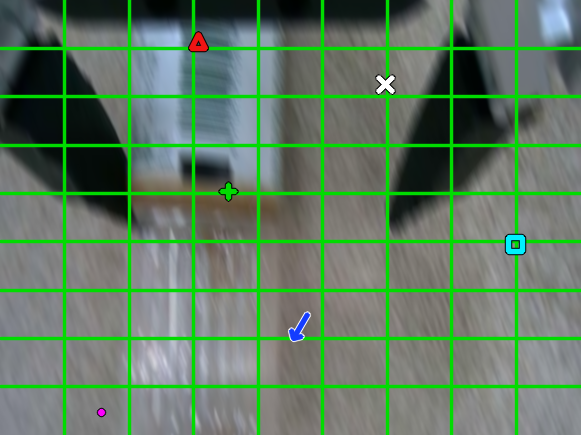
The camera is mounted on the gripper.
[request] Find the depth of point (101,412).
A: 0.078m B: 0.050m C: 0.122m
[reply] C
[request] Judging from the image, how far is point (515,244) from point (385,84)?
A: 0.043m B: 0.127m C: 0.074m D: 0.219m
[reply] C
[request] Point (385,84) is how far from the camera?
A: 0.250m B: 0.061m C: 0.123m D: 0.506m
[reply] C
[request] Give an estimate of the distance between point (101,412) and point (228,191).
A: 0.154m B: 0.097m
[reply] B
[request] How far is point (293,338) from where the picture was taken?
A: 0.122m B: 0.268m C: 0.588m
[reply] A
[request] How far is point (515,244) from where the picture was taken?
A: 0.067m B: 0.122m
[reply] B
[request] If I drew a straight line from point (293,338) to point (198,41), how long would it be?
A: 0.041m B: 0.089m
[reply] B
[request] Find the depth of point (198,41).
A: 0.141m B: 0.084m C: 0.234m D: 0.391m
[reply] B
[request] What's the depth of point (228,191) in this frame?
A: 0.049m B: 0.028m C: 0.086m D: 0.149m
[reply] C
